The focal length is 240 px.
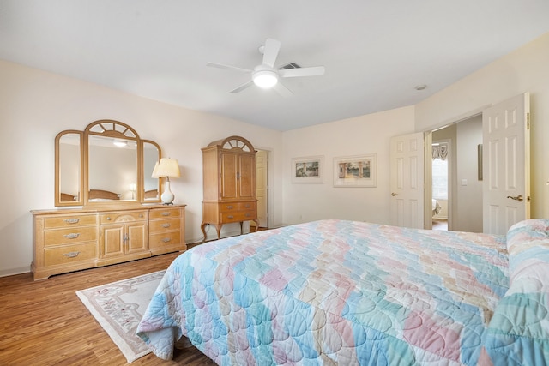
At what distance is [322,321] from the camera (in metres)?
0.83

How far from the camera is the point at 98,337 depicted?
167 centimetres

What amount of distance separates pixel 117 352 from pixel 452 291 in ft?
6.20

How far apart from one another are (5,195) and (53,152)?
2.18 feet

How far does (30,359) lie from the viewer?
1.45 meters

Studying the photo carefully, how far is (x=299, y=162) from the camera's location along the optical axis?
5902 millimetres

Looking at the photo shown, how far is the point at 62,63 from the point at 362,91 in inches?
152

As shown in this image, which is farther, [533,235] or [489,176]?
[489,176]

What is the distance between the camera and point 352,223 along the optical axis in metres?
2.36

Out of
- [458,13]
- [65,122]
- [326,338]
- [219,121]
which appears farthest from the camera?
[219,121]

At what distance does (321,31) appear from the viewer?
221cm

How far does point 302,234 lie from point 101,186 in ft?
10.0

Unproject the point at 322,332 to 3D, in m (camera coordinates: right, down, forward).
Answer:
(0.16, 0.51, 0.82)

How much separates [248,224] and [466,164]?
14.8 ft

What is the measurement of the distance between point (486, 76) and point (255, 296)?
12.0ft

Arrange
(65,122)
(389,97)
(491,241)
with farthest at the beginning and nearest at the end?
(389,97) → (65,122) → (491,241)

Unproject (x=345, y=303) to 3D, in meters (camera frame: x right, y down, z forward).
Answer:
(0.24, 0.41, 0.83)

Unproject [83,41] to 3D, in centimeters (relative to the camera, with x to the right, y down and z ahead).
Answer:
(-185, -137, 235)

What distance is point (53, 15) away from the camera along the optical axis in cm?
200

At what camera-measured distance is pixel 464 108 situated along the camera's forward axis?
3246 mm

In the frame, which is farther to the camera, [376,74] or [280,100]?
[280,100]

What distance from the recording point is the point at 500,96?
2742mm
